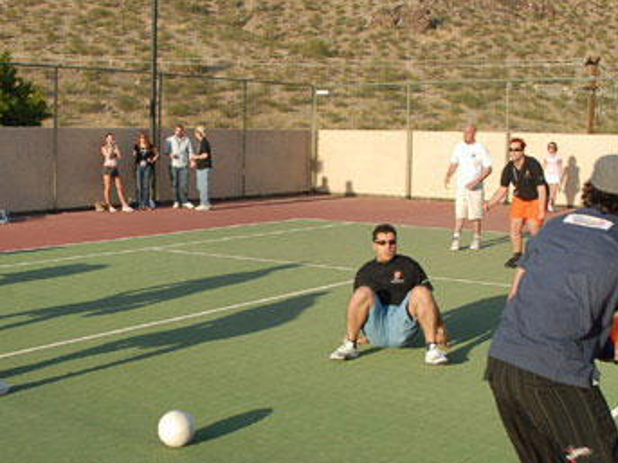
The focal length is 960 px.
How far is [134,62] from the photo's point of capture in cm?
4345

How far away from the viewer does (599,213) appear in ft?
13.4

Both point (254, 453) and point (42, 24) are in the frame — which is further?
point (42, 24)

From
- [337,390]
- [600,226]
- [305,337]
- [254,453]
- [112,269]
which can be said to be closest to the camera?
[600,226]

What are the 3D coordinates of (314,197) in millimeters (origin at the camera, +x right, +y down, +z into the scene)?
(145, -989, 27984)

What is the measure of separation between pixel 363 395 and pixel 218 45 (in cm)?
4212

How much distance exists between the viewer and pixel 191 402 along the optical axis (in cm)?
706

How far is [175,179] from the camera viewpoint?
23001 millimetres

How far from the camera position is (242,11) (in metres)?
53.1

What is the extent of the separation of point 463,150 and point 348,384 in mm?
8012

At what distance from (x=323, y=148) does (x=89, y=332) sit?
67.2 ft

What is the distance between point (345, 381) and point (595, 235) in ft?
13.5

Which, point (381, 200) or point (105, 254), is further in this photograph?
point (381, 200)

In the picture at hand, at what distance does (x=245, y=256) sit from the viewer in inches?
588

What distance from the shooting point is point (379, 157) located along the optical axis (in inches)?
1116

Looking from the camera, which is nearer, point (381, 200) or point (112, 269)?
point (112, 269)

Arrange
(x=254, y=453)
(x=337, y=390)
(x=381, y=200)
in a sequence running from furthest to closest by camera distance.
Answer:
(x=381, y=200), (x=337, y=390), (x=254, y=453)

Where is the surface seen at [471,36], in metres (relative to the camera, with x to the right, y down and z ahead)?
(8.41, -10.14, 51.28)

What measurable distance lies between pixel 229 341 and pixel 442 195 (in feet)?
62.0

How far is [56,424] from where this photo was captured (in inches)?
255

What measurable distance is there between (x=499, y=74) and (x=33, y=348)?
40.9 meters

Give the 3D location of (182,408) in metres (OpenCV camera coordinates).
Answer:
(-0.92, 1.29, 6.93)

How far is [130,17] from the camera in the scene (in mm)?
49831
